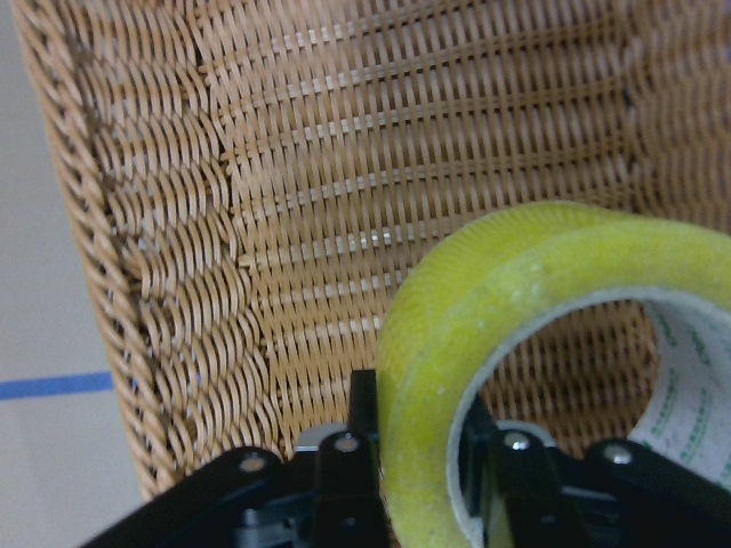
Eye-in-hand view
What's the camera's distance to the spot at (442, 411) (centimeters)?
around 11.7 centimeters
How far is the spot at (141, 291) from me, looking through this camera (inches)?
around 8.0 inches
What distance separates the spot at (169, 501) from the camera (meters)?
around 0.093 meters
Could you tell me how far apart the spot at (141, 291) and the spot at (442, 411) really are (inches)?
around 5.4 inches
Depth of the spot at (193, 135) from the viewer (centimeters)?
around 22.7 centimeters
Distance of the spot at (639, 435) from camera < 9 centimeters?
no
